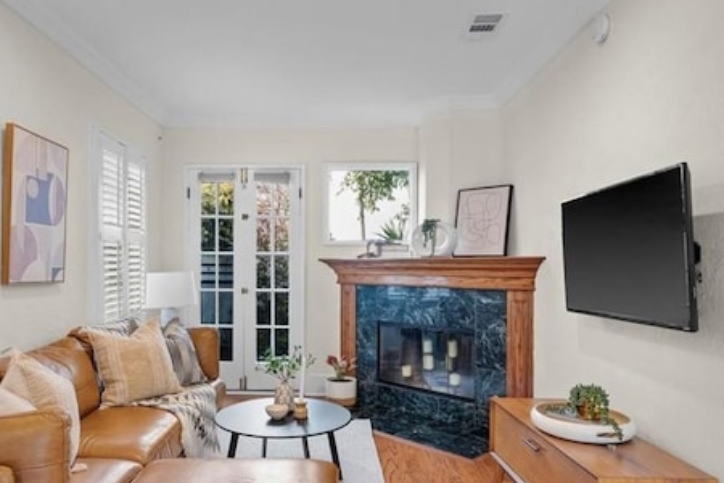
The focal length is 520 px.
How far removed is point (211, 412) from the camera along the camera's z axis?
3049 mm

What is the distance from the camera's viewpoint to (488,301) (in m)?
3.72

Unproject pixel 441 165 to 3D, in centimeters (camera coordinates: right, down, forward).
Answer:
(65, -63, 450)

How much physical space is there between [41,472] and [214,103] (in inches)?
141

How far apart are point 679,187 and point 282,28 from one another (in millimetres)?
2207

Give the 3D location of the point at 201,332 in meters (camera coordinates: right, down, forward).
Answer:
(-1.16, 0.66, 3.63)

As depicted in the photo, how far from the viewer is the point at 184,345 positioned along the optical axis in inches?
131

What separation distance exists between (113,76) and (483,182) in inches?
116

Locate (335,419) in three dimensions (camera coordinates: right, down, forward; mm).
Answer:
(-151, 983, 2809)

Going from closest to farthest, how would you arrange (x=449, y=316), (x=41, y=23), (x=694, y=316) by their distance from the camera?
(x=694, y=316)
(x=41, y=23)
(x=449, y=316)

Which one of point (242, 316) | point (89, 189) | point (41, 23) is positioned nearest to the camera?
point (41, 23)

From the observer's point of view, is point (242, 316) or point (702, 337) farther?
point (242, 316)

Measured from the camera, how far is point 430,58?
11.8ft

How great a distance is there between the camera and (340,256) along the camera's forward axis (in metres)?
4.98

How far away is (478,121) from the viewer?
4451mm

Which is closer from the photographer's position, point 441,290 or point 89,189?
point 89,189

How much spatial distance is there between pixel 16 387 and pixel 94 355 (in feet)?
3.15

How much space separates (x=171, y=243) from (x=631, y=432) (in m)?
4.01

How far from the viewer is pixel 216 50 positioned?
3.37 m

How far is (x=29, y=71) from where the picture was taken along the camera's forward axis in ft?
8.96

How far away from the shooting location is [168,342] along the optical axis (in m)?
3.24

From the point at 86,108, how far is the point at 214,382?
202 centimetres

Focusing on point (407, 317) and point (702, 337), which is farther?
point (407, 317)
